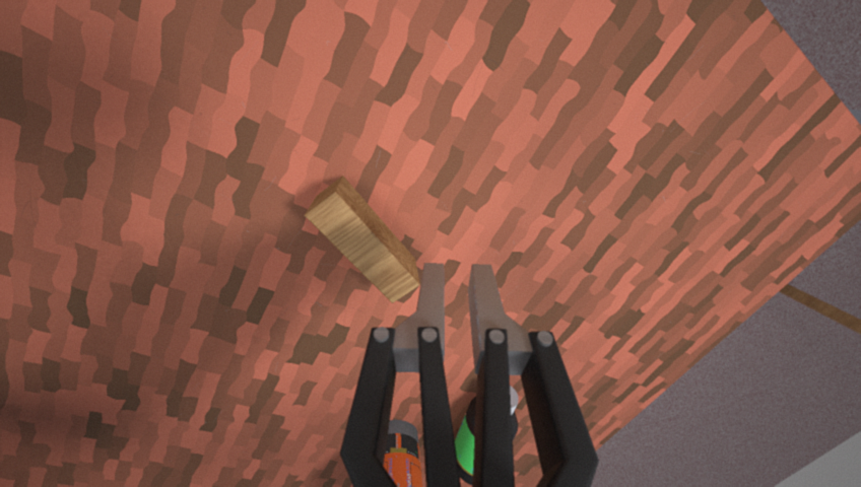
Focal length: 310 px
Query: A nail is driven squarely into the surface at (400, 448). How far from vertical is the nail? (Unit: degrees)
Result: About 90°
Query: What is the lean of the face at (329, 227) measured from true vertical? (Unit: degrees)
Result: About 90°
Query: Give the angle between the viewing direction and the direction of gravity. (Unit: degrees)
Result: About 28°
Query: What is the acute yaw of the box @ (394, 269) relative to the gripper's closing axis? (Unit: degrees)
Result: About 54°
